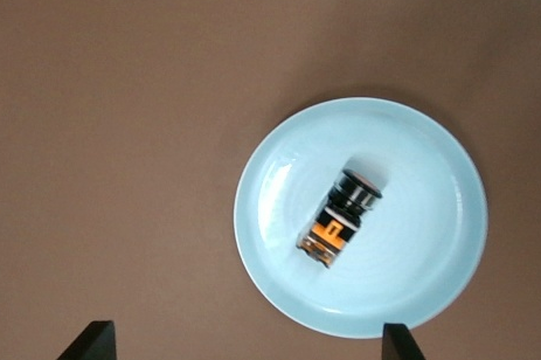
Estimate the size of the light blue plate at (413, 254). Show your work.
Actual size ≈ 18.6 cm
Opposite edges: (234, 217), (486, 217)
Size in pixels = 486 - 234 = 252 px
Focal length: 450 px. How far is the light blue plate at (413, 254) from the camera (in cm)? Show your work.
Depth = focal length × actual size / size in pixels = 450 × 18.6 / 252 = 33.2 cm
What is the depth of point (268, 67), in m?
0.339
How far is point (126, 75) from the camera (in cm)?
35.4
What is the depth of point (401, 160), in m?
0.331
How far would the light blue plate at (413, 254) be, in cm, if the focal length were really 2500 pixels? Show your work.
Depth = focal length × actual size / size in pixels = 2500 × 18.6 / 252 = 184.5 cm
